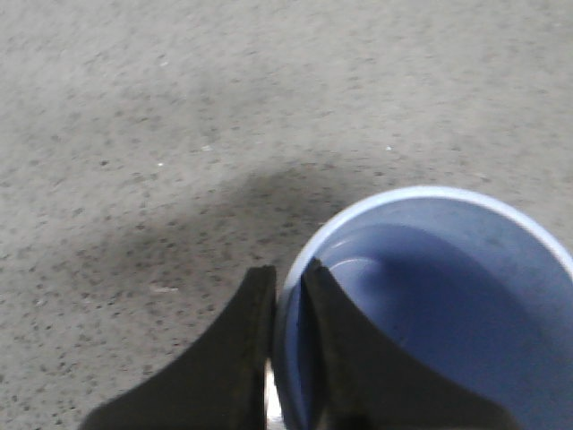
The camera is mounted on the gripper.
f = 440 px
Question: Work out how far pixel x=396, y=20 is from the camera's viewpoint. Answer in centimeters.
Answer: Approximately 25.8 centimeters

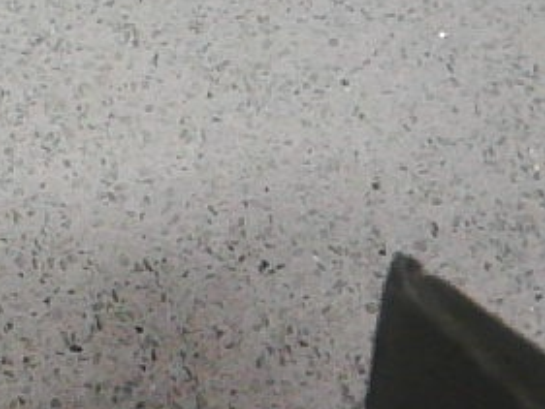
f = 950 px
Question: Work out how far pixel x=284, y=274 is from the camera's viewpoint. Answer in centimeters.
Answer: Approximately 27.2 centimeters

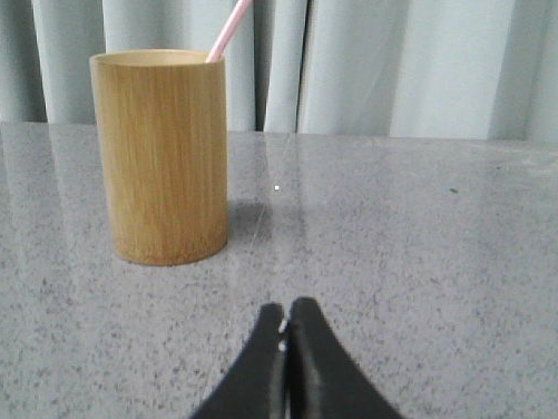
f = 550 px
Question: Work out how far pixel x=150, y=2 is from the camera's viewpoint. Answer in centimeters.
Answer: Approximately 67.0 centimeters

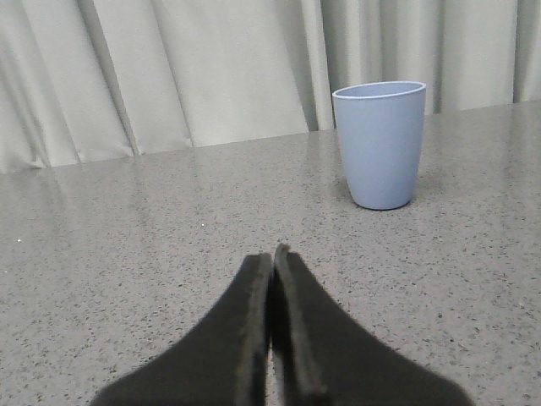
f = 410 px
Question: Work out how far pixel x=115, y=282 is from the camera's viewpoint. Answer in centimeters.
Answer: Approximately 31.8 centimeters

